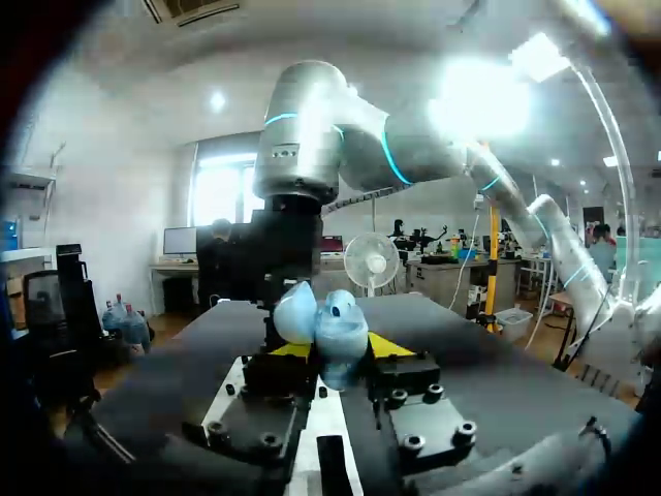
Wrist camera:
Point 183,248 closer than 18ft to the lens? yes
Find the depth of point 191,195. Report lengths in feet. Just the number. 8.5
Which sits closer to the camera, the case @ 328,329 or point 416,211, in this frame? case @ 328,329
